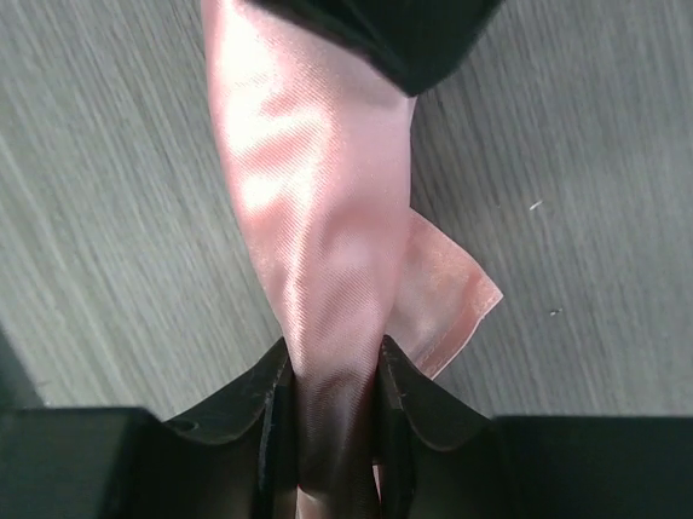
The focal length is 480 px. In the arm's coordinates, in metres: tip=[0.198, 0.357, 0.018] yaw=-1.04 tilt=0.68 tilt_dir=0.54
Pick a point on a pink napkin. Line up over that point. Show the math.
Pink napkin: pixel (312, 127)
Where the gripper would land: (338, 347)
Offset right in the image ≈ -0.006 m
Offset up in the image ≈ 0.061 m
Image right, in the arm's axes = (cos(yaw), sin(yaw)) = (cos(-1.04), sin(-1.04)) = (0.506, -0.862)
Image up, in the arm's axes = (-sin(yaw), cos(yaw)) = (0.862, 0.506)
Move = offset right × image right + offset up × image up = -0.006 × (0.506, -0.862) + 0.061 × (0.862, 0.506) = (0.050, 0.036) m
Goal = tip + move = (0.198, 0.357) + (0.050, 0.036) = (0.248, 0.393) m
Length of the move = √(0.050² + 0.036²) = 0.062 m
Already lined up (within 0.02 m)? 0.062 ≥ 0.02, so no
